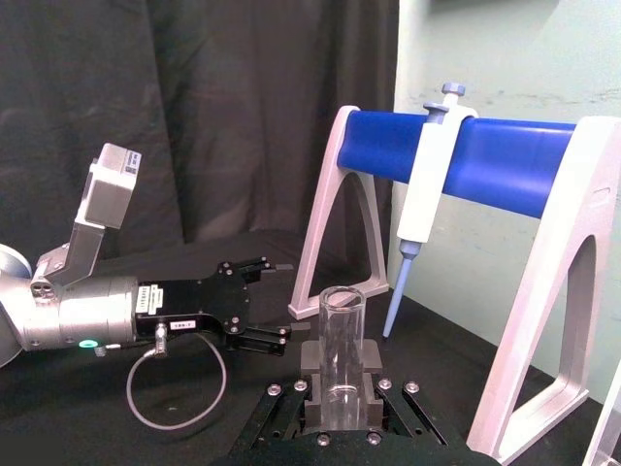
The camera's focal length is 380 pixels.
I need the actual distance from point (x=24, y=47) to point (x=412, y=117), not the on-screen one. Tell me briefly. A straight line from point (x=24, y=47) to point (x=412, y=117) would be 54.3 cm long.
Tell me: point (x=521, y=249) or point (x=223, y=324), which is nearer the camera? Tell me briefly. Looking at point (x=521, y=249) and point (x=223, y=324), the camera sits closer to point (x=223, y=324).
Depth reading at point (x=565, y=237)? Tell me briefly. The range from the camera to point (x=565, y=237) is 25.4 cm.
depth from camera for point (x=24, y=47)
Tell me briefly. Point (x=24, y=47) appears at a camera distance of 52.9 cm.
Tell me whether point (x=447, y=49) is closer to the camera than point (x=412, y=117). No
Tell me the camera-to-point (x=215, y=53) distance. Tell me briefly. Measured from the camera, point (x=215, y=53) is 67.4 cm away.
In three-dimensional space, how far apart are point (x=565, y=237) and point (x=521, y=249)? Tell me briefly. The distance separating point (x=565, y=237) and point (x=521, y=249) is roughly 49.4 cm.
